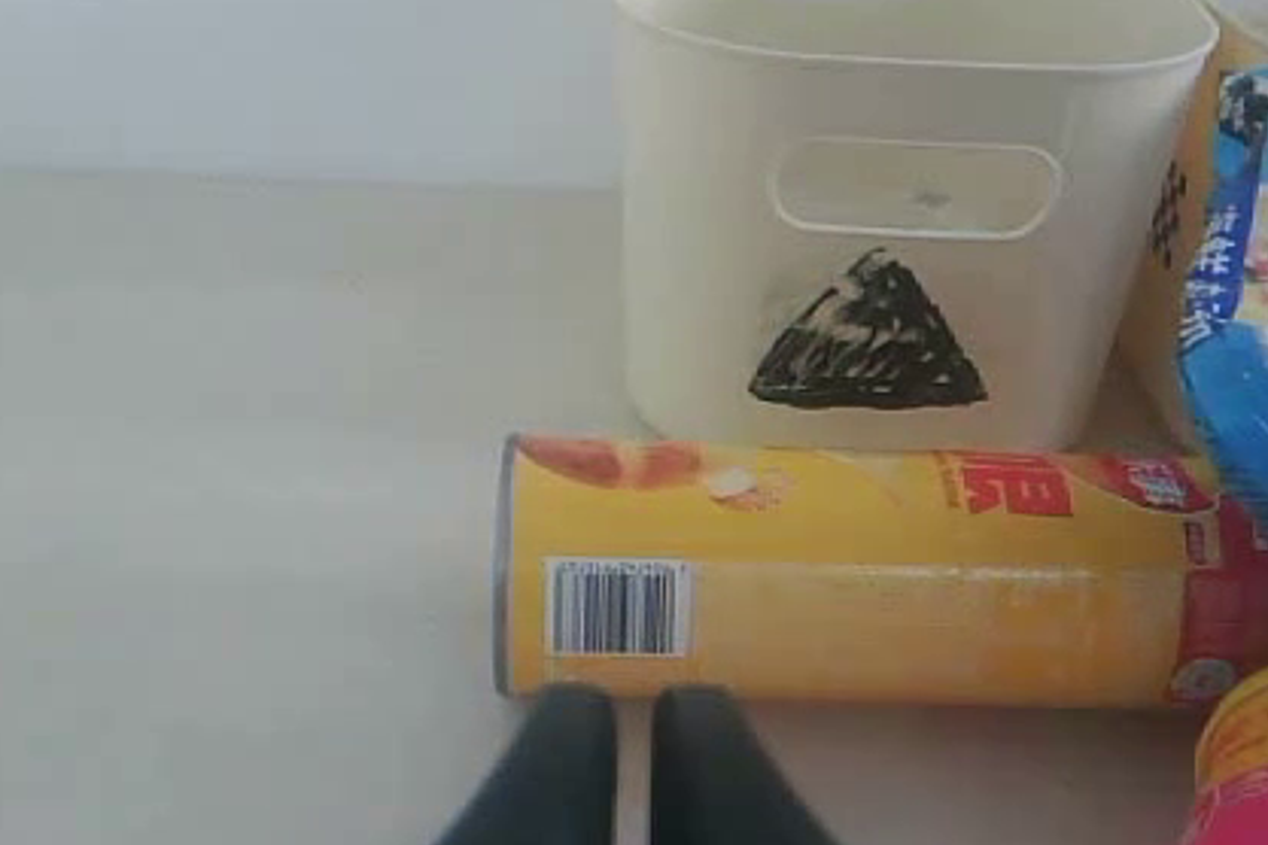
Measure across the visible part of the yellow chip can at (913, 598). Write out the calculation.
Real size: about 5.7 cm
Endpoints: (911, 701), (917, 455)
Size in pixels = sqrt((917 - 911)^2 + (701 - 455)^2) = 246 px
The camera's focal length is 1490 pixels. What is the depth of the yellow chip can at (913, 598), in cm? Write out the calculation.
Depth = focal length * real size / size in pixels = 1490 * 5.7 / 246 = 34.5 cm
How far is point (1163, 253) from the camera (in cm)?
50.9
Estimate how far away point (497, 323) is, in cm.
56.6
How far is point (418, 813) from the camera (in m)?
0.356
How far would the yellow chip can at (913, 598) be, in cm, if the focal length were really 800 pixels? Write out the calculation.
Depth = focal length * real size / size in pixels = 800 * 5.7 / 246 = 18.5 cm
